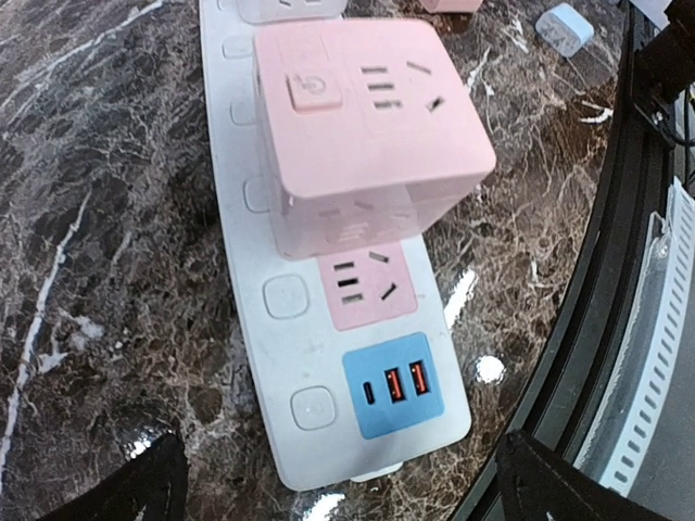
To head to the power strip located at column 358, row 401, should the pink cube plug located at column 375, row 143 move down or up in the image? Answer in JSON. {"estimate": "down"}
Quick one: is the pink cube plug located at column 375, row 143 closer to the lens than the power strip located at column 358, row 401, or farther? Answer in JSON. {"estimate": "closer"}
